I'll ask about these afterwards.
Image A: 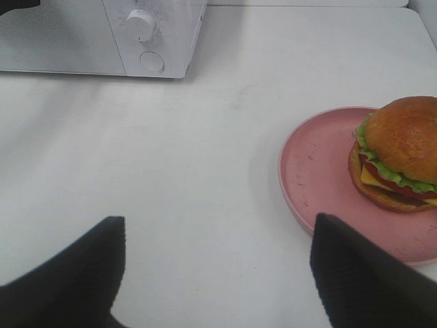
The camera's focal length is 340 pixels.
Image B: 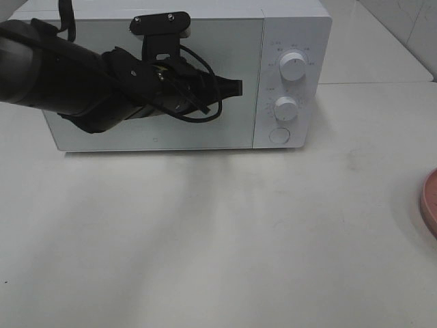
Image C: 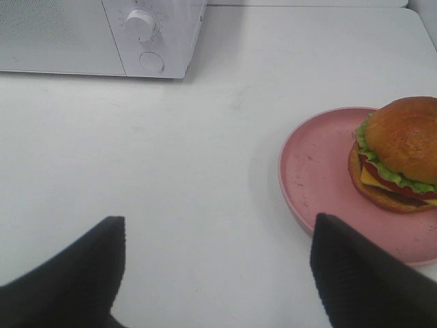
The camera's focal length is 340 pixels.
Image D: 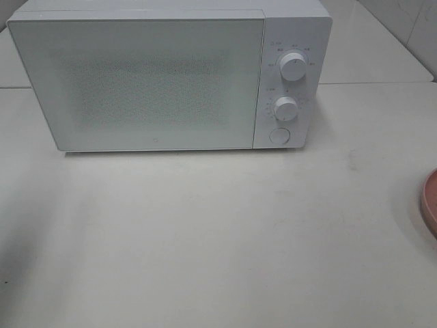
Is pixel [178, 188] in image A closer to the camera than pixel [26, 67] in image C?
Yes
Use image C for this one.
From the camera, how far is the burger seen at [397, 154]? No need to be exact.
About 331 millimeters
